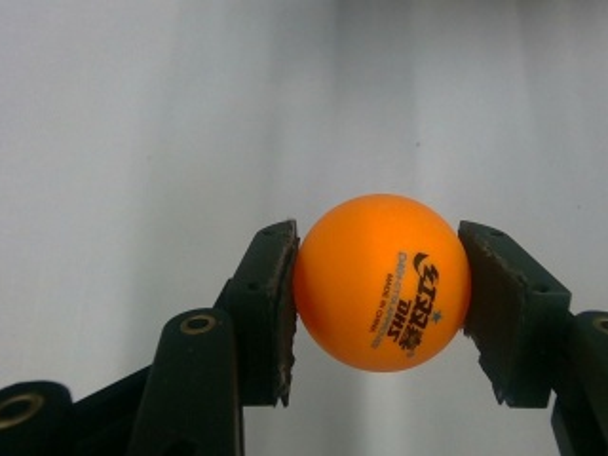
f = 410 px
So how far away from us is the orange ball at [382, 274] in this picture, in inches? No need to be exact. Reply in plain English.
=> It's 3 in away.
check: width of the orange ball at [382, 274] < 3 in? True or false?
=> true
